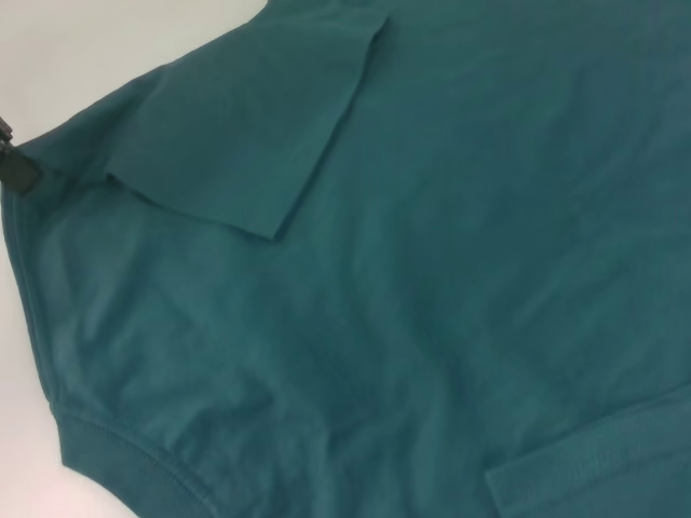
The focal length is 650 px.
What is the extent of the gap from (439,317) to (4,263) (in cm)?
26.3

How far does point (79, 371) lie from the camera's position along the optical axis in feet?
1.12

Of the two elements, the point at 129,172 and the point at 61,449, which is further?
the point at 129,172

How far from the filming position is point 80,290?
37.0 cm

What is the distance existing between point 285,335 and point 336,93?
0.17 m

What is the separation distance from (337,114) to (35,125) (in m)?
0.21

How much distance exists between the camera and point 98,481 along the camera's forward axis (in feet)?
1.02

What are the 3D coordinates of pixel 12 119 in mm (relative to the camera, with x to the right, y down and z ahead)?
(-238, -99, 462)

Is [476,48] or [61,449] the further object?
[476,48]

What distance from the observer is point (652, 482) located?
0.27 metres

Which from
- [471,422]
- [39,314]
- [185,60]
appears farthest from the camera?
[185,60]

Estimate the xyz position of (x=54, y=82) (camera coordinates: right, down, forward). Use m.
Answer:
(-0.215, -0.128, 0.475)

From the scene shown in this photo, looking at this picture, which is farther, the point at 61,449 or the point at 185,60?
the point at 185,60

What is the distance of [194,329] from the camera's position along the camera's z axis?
34.9 centimetres

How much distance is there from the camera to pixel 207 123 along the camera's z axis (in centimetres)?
42.7

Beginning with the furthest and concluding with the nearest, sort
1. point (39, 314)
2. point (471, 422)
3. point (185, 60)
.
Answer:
point (185, 60) > point (39, 314) > point (471, 422)

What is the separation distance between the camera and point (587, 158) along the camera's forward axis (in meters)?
0.35

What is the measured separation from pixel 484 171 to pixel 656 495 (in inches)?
7.11

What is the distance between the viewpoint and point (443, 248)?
1.115 feet

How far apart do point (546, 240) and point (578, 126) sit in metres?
0.07

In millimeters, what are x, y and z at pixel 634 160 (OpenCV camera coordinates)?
(147, -53, 345)

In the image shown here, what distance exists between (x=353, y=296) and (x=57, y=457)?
0.17 m

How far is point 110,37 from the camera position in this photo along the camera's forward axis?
0.49 m
